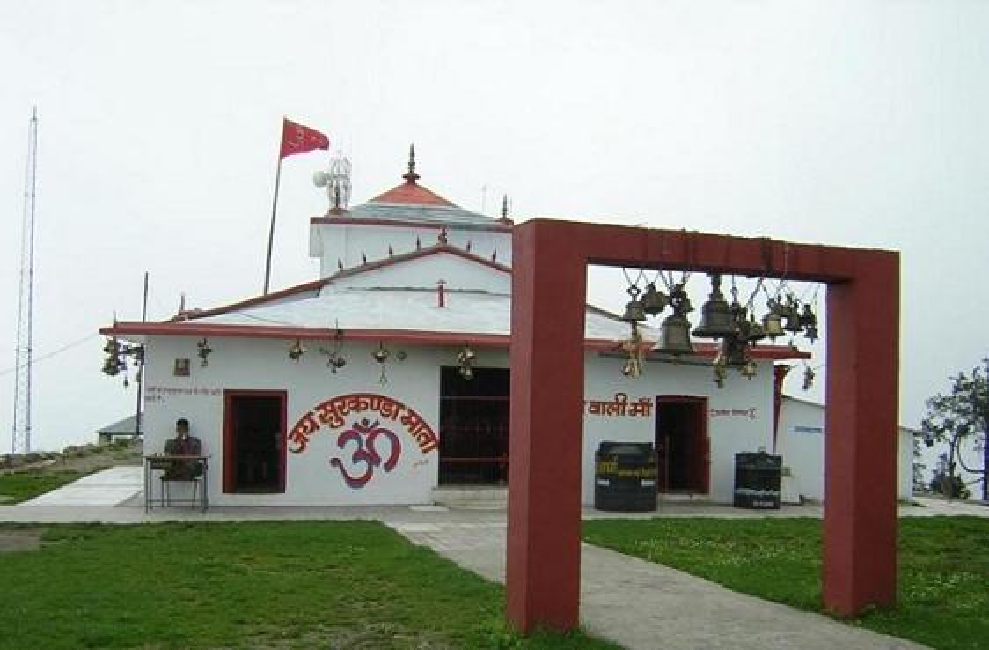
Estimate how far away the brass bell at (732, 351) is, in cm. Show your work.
Edge pixels: (716, 356), (747, 356)
Physical size ≈ 28.0 cm
Size in pixels = 747 - 716 = 31 px
Focal length ≈ 1060 px
Distance from the camera = focal length · physical size / size in pixels = 1060 · 28.0 / 31 = 957.4 cm
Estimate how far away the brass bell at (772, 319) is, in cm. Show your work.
Edge pixels: (768, 300), (775, 339)
Physical size ≈ 35.1 cm
Size in pixels = √((775 - 768)² + (339 - 300)²) = 40 px
Distance from the camera = focal length · physical size / size in pixels = 1060 · 35.1 / 40 = 930.1 cm
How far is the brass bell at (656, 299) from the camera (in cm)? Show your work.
Edge pixels: (645, 288), (666, 306)
Physical size ≈ 23.7 cm
Size in pixels = √((666 - 645)² + (306 - 288)²) = 28 px
Distance from the camera = focal length · physical size / size in pixels = 1060 · 23.7 / 28 = 897.2 cm
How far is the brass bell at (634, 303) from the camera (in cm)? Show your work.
Edge pixels: (629, 286), (637, 323)
Physical size ≈ 32.0 cm
Size in pixels = √((637 - 629)² + (323 - 286)²) = 38 px
Distance from the camera = focal length · physical size / size in pixels = 1060 · 32.0 / 38 = 892.6 cm
